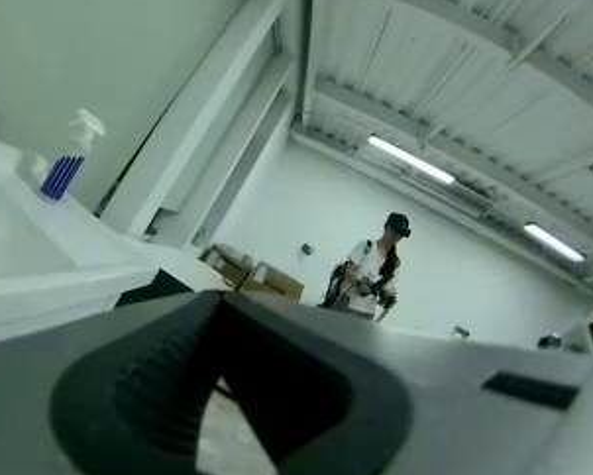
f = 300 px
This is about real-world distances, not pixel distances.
The spot at pixel column 85, row 187 and the spot at pixel column 238, row 156 sit about 147 cm from each other.
The scene depth at the spot at pixel column 132, row 211 is 145 cm.
The spot at pixel column 191, row 277 is at a depth of 178 cm.
Measured from the camera, the closer of the spot at pixel column 309, row 277 and the spot at pixel column 238, row 156 is the spot at pixel column 238, row 156.
The spot at pixel column 397, row 175 appears at a camera distance of 434 cm.
